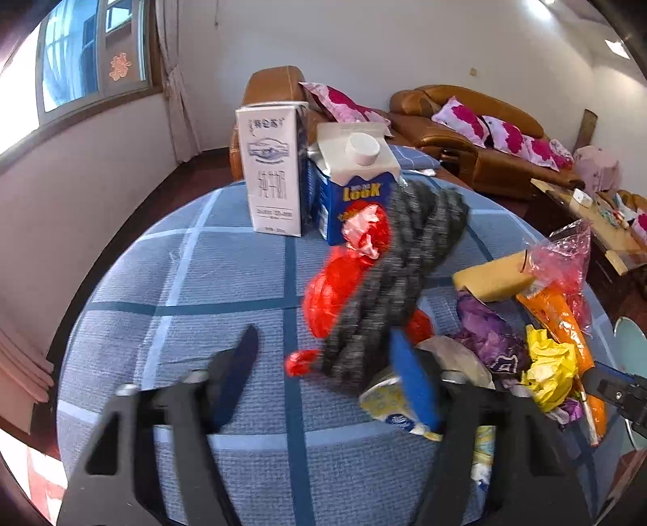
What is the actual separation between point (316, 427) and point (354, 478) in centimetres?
3.9

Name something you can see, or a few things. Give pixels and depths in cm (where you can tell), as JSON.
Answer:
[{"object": "yellowish plastic packet", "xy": [388, 401]}, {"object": "blue carton", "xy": [356, 185], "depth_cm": 20.9}, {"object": "white milk carton", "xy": [273, 173], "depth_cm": 20.8}, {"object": "round table", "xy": [227, 266], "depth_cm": 21.6}, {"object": "red wrapper", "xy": [336, 283], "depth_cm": 14.1}, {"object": "dark knitted roll", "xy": [392, 278], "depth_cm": 9.9}]

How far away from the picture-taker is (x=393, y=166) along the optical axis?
0.685 feet

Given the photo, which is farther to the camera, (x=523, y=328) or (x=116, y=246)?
(x=116, y=246)

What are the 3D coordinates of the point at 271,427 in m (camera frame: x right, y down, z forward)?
(-0.030, 0.094, 0.121)

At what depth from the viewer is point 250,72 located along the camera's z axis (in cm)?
167.7

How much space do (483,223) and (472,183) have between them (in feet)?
5.554

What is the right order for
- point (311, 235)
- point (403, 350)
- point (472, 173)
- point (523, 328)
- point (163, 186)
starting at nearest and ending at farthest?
point (403, 350) → point (523, 328) → point (311, 235) → point (472, 173) → point (163, 186)

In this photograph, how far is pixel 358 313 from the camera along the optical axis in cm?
10.1

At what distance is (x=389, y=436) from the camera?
11.7cm

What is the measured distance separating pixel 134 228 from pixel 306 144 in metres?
1.665

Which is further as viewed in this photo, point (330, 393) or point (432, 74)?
point (432, 74)

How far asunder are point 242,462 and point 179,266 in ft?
0.593

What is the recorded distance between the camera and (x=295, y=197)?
0.220 metres

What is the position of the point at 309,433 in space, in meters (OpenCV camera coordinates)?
(-0.008, 0.096, 0.120)

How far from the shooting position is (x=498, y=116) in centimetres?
168.3

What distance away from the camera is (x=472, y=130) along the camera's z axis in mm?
1528

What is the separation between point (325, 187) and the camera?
20.7 centimetres
